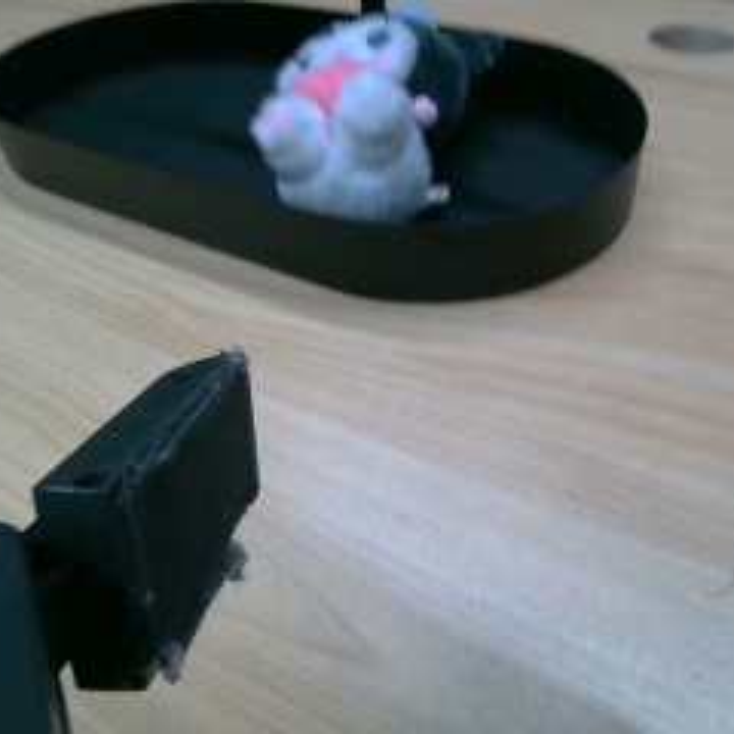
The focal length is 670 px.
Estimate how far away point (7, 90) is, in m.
0.30
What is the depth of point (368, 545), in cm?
15.2
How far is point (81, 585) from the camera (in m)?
0.07
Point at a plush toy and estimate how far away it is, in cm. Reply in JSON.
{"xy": [365, 105], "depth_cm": 20.1}
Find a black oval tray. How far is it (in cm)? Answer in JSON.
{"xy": [120, 99], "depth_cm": 33.1}
